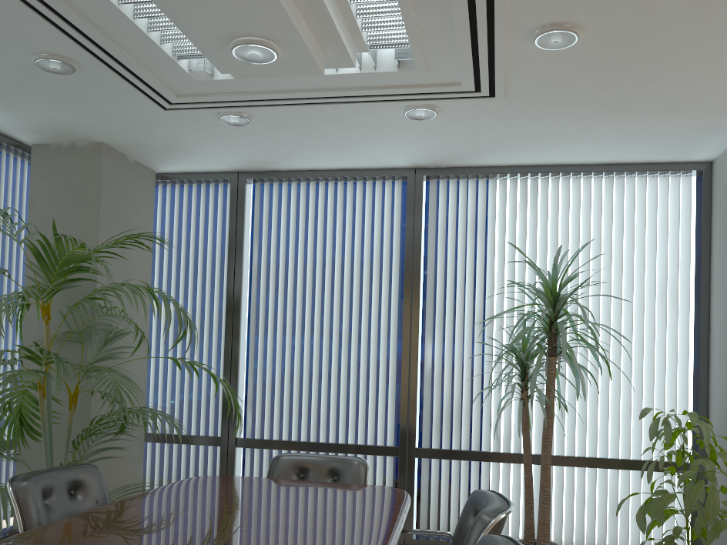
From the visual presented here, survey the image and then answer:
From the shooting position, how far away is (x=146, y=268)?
19.0 ft

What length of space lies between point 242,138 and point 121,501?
2749 millimetres

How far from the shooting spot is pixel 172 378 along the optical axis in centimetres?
594

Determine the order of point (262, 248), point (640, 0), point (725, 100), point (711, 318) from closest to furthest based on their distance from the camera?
point (640, 0), point (725, 100), point (711, 318), point (262, 248)

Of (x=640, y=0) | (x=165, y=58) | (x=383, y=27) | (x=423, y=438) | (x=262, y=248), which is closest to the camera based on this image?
(x=640, y=0)

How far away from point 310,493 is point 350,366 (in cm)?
213

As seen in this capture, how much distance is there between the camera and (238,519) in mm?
2925

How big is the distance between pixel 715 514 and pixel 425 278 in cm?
277

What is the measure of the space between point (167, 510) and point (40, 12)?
2.38 meters

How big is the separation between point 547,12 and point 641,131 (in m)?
1.78

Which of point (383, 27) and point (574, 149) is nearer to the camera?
point (383, 27)

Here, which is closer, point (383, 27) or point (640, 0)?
point (640, 0)

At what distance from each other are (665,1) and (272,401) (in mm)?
4107

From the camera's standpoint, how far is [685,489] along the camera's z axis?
3.90 meters

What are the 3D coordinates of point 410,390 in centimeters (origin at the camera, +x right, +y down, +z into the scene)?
(37, 95, 537)

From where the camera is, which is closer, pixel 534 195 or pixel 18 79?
pixel 18 79

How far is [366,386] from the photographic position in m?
5.60

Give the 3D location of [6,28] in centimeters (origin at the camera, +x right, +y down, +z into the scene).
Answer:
(-174, -119, 346)

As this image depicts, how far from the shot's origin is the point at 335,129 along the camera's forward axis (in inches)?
187

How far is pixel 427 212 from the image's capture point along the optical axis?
5.69 m

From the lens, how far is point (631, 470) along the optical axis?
511 centimetres

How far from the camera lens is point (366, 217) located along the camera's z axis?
5752mm

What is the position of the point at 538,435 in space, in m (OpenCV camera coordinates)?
(1.38, 1.28, 5.24)
